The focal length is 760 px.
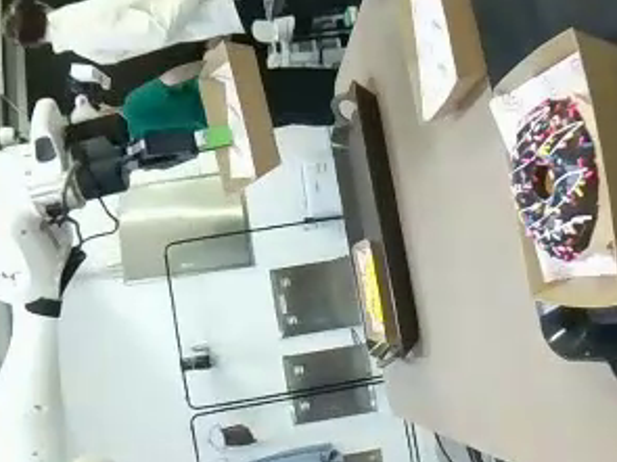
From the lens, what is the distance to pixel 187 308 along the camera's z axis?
4.49 meters

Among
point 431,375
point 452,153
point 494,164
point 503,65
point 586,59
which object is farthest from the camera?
point 431,375

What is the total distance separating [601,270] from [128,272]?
4.32m

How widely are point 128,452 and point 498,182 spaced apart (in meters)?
4.12

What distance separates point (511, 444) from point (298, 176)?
158.74 inches

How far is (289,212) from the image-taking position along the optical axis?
15.143 feet

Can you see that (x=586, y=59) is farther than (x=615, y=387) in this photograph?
No

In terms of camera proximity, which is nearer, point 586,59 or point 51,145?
point 586,59

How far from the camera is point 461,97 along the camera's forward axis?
25.29 inches

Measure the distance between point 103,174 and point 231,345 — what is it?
372.3 cm

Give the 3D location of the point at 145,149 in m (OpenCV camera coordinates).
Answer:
(-0.178, -0.090, 0.814)

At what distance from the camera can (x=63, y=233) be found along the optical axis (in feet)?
2.74

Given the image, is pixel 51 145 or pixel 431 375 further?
pixel 431 375

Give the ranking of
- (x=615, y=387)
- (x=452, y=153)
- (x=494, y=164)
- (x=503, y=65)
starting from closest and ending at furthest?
1. (x=615, y=387)
2. (x=503, y=65)
3. (x=494, y=164)
4. (x=452, y=153)

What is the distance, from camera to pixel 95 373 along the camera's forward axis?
438.6 cm

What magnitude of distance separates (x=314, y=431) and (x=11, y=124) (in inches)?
106.37

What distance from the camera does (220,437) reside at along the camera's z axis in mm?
4354

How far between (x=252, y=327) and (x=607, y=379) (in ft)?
13.43

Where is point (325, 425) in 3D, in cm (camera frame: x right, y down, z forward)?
(9.5, 115.4, 441.1)

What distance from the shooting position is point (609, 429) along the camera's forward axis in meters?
0.46

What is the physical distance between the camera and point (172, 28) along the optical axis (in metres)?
2.46

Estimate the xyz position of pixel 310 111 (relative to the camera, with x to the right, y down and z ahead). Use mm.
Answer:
(7, -497, 3138)

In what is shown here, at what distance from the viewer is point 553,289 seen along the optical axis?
43.5cm
